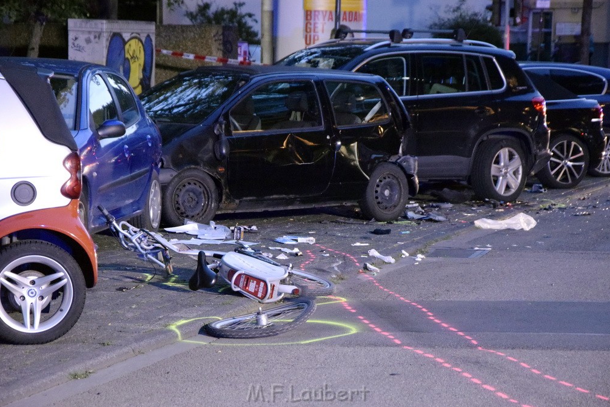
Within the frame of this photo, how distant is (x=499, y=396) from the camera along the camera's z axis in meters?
9.79

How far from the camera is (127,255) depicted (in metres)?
16.4

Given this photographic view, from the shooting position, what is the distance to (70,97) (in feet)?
48.2

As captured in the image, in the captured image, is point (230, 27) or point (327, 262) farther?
point (230, 27)

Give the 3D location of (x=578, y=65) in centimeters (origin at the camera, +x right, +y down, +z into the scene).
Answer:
(481, -243, 3206)

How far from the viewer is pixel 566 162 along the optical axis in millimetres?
28011

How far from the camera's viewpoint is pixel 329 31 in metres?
37.5

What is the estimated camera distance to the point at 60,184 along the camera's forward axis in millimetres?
11244

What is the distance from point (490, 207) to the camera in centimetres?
2414

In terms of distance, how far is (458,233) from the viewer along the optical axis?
20.4m

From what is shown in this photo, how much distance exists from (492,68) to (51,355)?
14.2 metres

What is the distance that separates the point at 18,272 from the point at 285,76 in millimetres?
8698

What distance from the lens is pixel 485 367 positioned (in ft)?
35.5

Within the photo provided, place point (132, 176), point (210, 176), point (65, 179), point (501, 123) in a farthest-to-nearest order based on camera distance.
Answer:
point (501, 123)
point (210, 176)
point (132, 176)
point (65, 179)

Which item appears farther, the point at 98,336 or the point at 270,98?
the point at 270,98

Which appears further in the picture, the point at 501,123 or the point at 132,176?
the point at 501,123

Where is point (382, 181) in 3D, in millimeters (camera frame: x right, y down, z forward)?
(902, -260, 21077)

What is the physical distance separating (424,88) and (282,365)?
1271cm

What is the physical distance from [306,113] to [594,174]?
498 inches

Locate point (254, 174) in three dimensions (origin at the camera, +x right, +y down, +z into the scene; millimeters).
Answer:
(-530, -299, 19079)

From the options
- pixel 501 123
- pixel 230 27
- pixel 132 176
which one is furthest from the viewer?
pixel 230 27

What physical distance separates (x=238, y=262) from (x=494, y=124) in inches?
413

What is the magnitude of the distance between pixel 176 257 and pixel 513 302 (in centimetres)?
357
